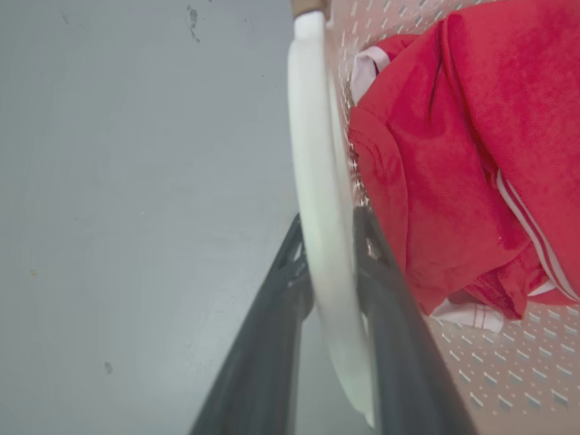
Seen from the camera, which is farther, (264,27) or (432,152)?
(264,27)

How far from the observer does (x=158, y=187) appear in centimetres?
40.7

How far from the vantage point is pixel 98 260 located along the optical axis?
422 mm

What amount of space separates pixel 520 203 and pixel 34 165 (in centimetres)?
53.0

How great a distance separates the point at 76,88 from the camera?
0.432 meters

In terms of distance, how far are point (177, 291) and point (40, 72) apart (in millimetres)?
325

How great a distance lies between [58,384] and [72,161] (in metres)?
0.266

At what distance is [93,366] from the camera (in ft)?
1.399

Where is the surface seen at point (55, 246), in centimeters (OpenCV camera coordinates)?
(-27.7, 3.4, 43.7)

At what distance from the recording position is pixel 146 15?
407 millimetres

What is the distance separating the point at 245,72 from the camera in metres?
0.389

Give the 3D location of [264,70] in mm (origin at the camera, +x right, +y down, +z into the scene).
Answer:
(-30, -171, 383)

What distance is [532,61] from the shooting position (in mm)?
171

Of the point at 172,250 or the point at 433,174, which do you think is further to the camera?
the point at 172,250

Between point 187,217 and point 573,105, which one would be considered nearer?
point 573,105

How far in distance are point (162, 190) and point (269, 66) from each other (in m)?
0.189

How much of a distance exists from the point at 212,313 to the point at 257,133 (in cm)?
21.0

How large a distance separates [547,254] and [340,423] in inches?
12.18

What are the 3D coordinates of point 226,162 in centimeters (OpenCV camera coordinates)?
(-7.2, -6.5, 39.5)

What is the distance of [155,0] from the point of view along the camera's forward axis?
0.404 m

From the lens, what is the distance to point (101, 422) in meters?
0.429
